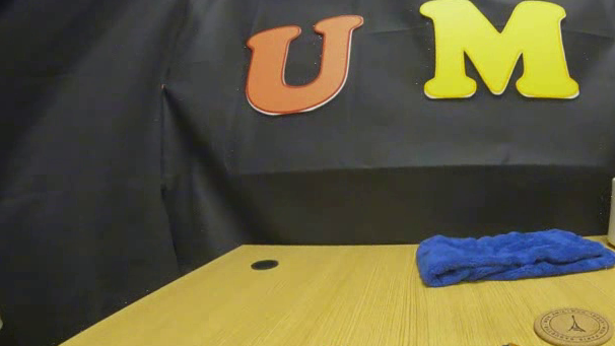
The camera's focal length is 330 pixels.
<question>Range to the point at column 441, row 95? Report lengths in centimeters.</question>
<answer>about 62.7 centimeters</answer>
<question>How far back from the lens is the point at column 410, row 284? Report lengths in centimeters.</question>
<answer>about 42.9 centimeters</answer>
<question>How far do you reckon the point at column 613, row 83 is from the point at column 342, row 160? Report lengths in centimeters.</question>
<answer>about 64.7 centimeters</answer>
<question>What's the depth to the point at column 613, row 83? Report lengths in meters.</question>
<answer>about 0.448 meters</answer>
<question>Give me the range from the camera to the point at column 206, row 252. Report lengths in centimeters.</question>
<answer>about 83.9 centimeters</answer>
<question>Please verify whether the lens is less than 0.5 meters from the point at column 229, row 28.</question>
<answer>no</answer>
